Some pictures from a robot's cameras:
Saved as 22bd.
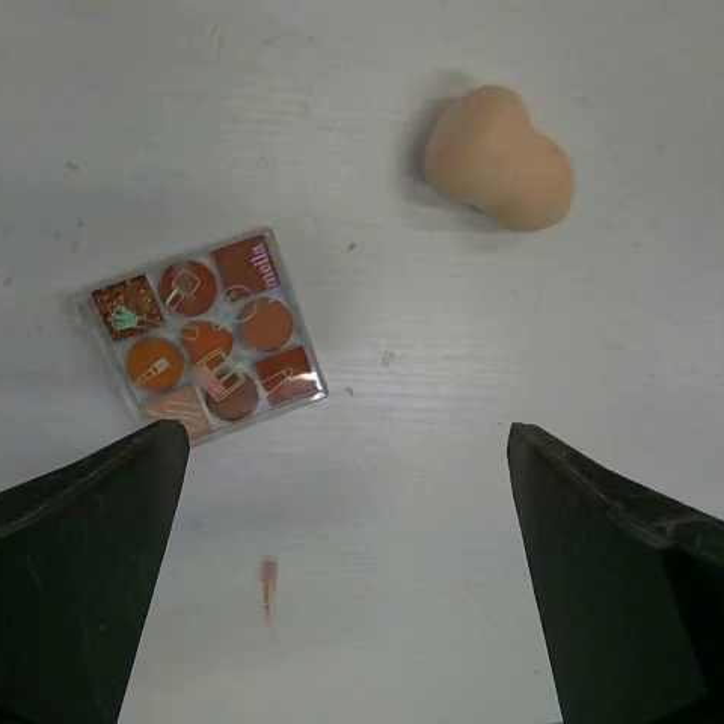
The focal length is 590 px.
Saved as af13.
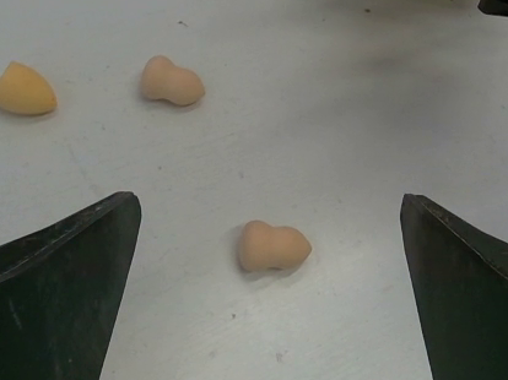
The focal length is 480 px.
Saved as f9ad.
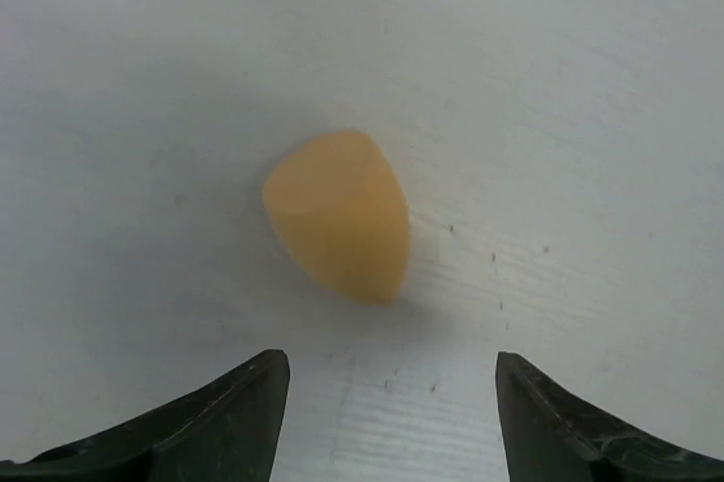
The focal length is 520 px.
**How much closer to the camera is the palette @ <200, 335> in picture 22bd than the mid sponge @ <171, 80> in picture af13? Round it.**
8 inches.

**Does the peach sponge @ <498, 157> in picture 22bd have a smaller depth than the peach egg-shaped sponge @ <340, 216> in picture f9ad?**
Nope.

